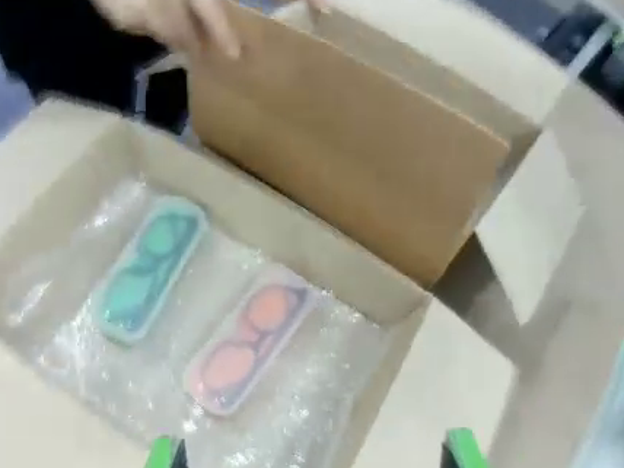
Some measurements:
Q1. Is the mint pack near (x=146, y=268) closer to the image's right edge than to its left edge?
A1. no

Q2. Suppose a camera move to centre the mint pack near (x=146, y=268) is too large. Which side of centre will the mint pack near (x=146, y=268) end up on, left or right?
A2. right

